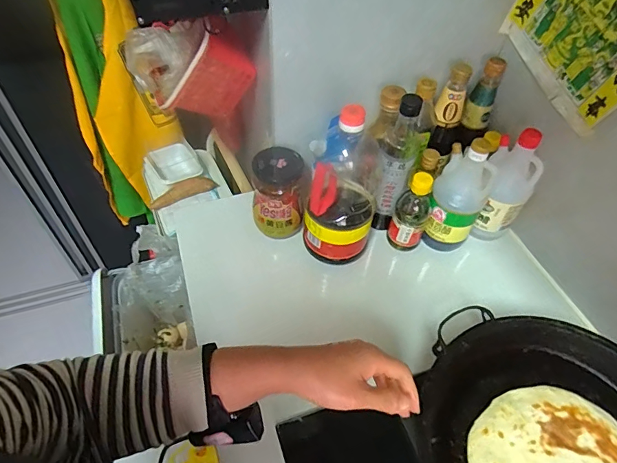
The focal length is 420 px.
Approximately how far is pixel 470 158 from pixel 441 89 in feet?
0.546

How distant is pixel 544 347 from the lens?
54.8cm

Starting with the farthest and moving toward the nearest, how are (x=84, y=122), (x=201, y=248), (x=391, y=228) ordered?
(x=84, y=122) → (x=201, y=248) → (x=391, y=228)

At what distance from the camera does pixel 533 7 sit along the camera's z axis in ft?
2.072

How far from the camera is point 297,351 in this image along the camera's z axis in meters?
0.386

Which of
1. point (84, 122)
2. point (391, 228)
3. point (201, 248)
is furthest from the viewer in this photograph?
point (84, 122)

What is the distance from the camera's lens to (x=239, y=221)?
822mm

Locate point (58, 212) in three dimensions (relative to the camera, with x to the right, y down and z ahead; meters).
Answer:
(-0.864, -0.067, 1.420)

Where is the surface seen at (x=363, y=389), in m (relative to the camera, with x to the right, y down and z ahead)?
(0.050, 0.144, 0.382)

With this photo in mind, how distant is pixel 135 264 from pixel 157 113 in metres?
0.426

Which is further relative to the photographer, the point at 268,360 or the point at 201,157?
the point at 201,157

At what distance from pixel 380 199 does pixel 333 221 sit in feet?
0.384

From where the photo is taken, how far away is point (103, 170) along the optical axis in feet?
3.597

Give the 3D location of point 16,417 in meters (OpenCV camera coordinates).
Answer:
(-0.191, 0.121, 0.271)

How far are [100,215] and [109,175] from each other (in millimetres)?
400

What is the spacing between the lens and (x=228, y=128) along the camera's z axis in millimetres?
984

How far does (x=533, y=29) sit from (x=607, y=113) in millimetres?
179

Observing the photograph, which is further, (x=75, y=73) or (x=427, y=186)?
(x=75, y=73)

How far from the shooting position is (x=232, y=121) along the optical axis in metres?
0.966

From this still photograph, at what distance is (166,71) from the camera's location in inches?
26.04

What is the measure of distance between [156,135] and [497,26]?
0.794 metres

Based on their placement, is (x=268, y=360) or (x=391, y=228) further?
(x=391, y=228)

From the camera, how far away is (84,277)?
158.9 cm
